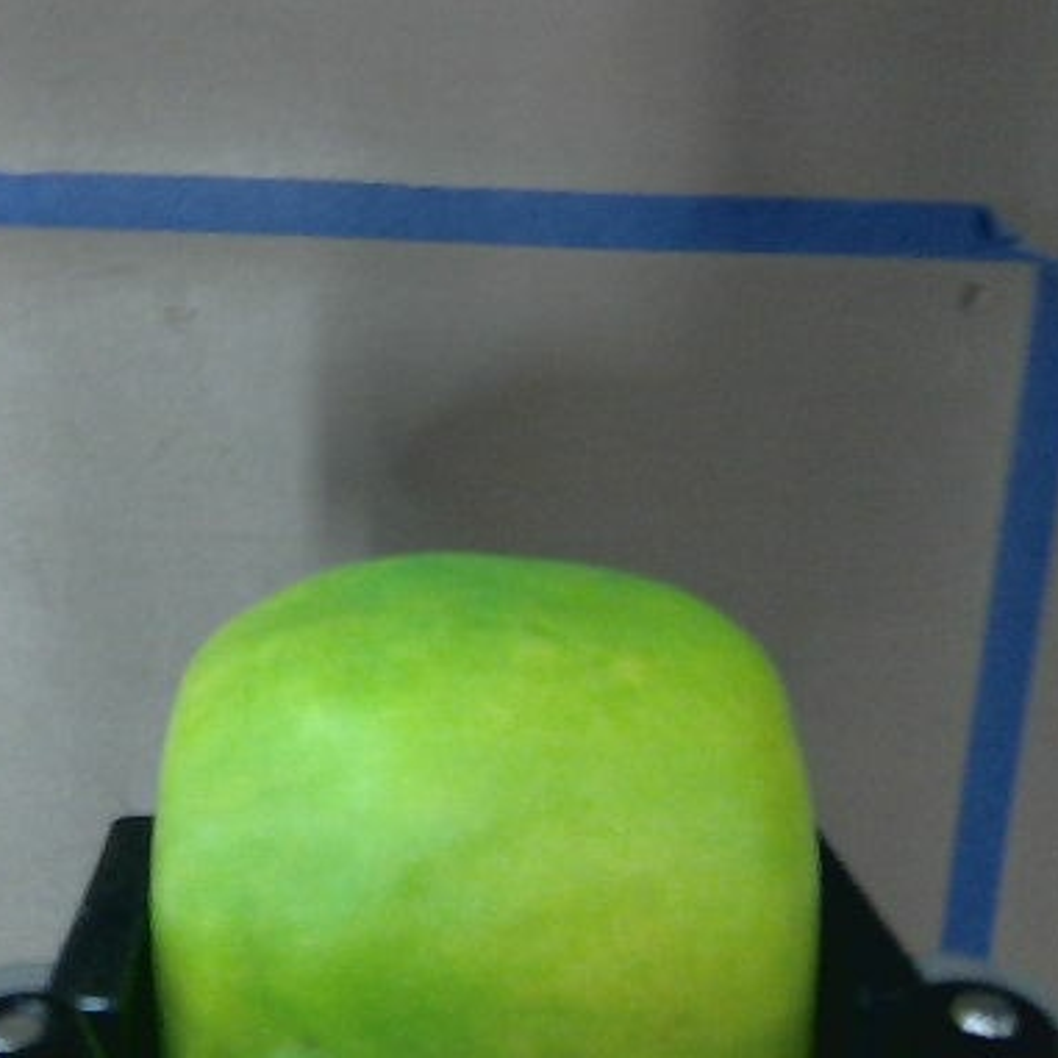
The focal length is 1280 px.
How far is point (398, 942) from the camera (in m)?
0.116
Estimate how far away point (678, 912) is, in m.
0.120
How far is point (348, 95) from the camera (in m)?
0.227
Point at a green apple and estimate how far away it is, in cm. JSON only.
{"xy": [484, 815], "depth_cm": 11.9}
